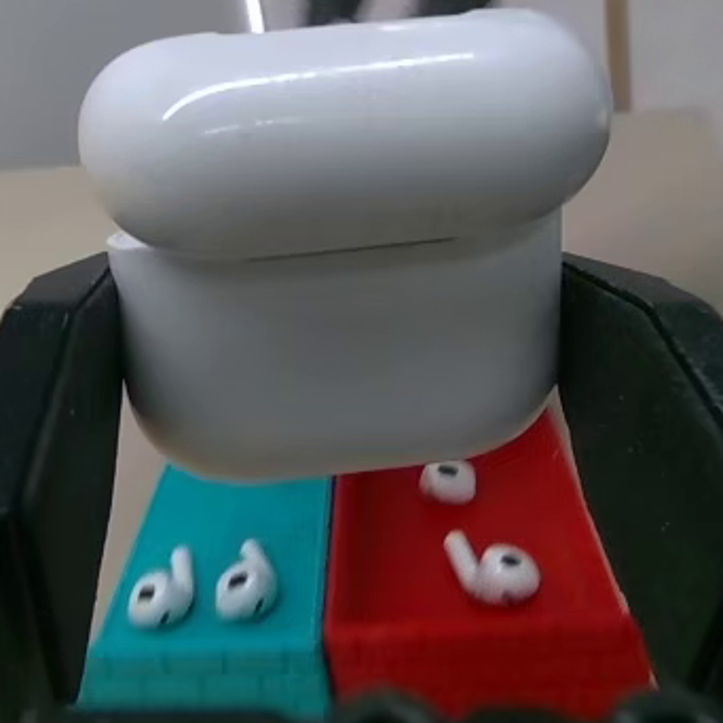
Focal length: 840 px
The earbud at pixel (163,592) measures 1.5 centimetres across.
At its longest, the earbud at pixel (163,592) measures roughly 2.2 centimetres.
